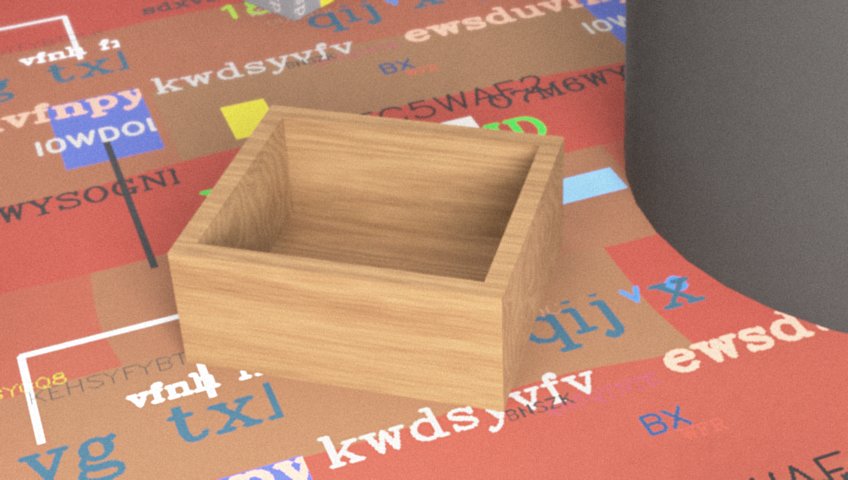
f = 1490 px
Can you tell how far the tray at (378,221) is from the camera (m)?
approximately 0.471 m
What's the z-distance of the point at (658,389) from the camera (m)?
approximately 0.406 m
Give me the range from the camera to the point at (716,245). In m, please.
approximately 0.438 m
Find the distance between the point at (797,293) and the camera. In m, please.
approximately 0.424 m
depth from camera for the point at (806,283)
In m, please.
approximately 0.420 m
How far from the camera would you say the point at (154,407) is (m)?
approximately 0.409 m
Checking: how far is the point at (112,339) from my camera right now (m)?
approximately 0.434 m
